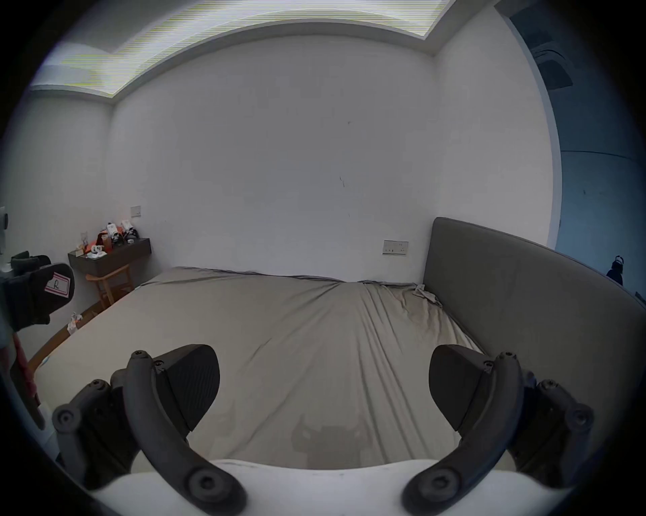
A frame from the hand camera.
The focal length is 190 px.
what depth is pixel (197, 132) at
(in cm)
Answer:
96.9 cm
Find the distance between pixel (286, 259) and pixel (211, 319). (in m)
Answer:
0.633 m
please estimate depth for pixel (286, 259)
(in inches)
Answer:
49.5 in
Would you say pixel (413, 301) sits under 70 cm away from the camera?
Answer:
no
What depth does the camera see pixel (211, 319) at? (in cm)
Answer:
75.4 cm
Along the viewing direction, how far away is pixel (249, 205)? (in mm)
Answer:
1145 mm
